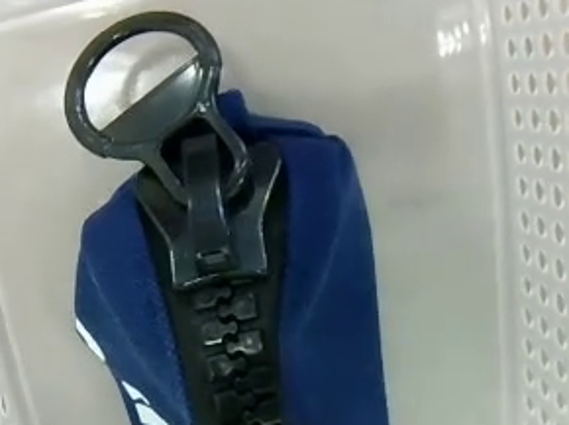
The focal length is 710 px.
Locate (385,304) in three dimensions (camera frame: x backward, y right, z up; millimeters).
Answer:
(-252, 36, -33)

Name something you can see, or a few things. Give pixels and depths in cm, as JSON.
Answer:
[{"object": "blue pouch", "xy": [336, 333], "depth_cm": 18.2}]

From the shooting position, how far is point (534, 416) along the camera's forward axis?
250 mm

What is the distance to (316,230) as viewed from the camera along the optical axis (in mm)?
167

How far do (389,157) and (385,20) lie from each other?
0.156 ft

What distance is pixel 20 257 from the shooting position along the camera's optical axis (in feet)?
0.775

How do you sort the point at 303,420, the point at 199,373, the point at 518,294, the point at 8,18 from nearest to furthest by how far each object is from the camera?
1. the point at 199,373
2. the point at 303,420
3. the point at 8,18
4. the point at 518,294

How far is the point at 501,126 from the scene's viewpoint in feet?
0.798

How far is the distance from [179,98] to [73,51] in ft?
0.271

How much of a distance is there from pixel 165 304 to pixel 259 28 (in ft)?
0.376

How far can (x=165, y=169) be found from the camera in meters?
0.160

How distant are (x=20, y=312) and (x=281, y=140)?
0.415 feet

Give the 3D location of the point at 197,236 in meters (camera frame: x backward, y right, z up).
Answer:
(-0.154, -0.019, -0.005)

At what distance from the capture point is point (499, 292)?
25.7cm

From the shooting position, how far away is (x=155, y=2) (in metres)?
0.228

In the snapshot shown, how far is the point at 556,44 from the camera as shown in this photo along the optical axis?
20.1 cm

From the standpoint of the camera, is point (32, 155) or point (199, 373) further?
point (32, 155)

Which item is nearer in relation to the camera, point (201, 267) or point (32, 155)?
point (201, 267)
